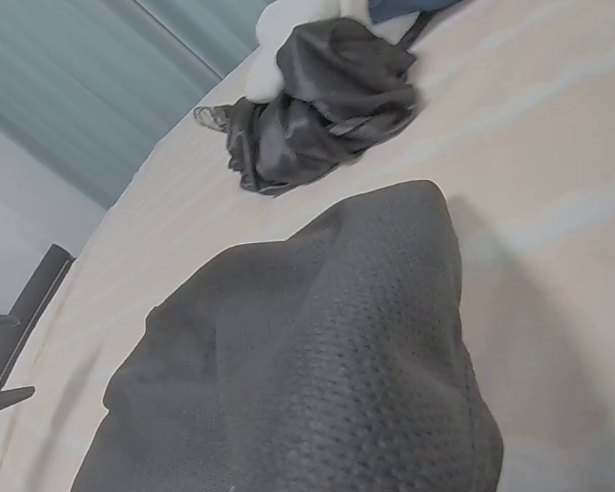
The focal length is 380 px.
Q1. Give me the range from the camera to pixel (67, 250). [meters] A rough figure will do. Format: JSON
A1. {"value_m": 2.4}

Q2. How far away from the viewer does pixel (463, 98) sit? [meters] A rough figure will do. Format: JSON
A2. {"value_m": 0.2}

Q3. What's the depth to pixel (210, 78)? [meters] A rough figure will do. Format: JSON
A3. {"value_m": 1.7}

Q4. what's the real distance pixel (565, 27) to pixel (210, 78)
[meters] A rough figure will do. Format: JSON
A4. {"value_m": 1.8}

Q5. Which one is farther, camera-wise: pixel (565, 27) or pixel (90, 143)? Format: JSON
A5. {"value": "pixel (90, 143)"}

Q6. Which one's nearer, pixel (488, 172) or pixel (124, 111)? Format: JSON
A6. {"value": "pixel (488, 172)"}

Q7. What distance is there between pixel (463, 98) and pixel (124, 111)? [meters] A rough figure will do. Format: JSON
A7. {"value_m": 2.2}

